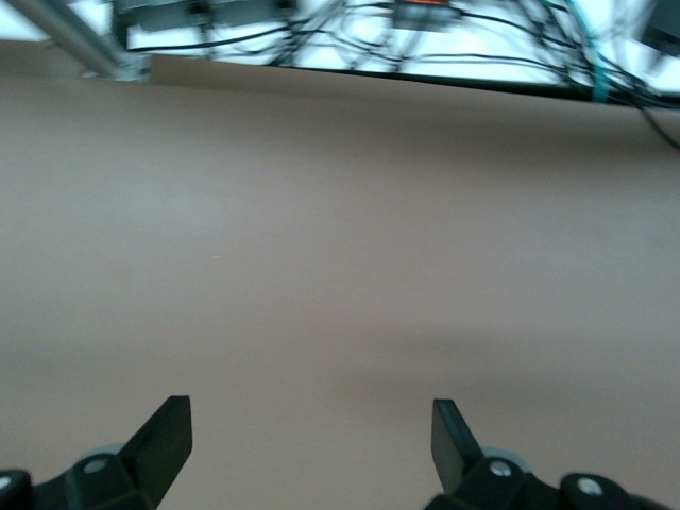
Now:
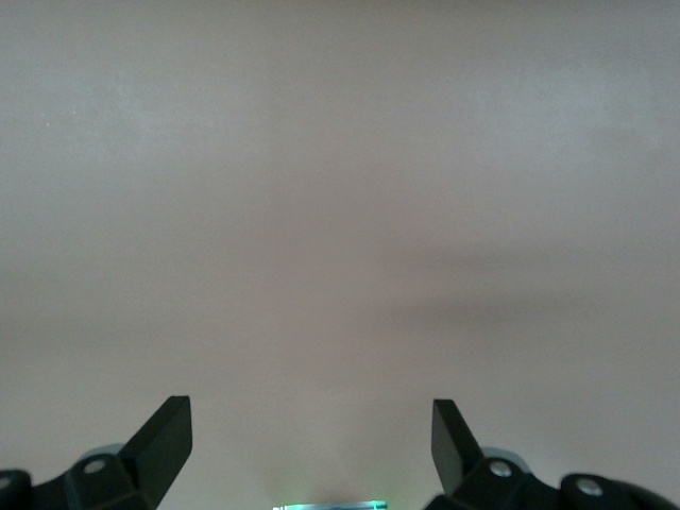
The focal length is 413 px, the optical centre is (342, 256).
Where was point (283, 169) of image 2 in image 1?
[398, 321]
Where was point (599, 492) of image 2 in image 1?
on the gripper
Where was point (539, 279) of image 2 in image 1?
[651, 452]
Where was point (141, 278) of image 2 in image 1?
[245, 418]
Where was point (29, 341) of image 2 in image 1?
hidden
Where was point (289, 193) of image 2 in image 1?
[402, 345]
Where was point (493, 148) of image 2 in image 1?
[601, 314]
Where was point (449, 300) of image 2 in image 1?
[556, 466]
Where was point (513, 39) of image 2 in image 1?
[619, 218]
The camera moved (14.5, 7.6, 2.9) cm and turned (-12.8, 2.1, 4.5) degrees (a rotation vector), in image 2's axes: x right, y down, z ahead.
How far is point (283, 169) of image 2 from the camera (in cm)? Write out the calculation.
Same point in image 1: (398, 321)
Lens distortion: small
Corrected for the turn = (398, 321) rotated by (12.8, -2.1, -4.5) degrees = (383, 224)
Shift in x = 383 - 283 = 100 px
Pixels from centre = 383 - 342 = 41 px
Depth = (focal length × move right - pixels from centre × move ahead) / shift = (413 × 14.5 - 41 × 2.9) / 100 = (5988.5 - 118.9) / 100 = 5869.6 / 100 = 58.7 cm
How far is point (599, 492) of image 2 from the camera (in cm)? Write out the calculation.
Same point in image 1: it moves with the camera, so can't triangulate
Estimated depth ≈ 9.3 cm
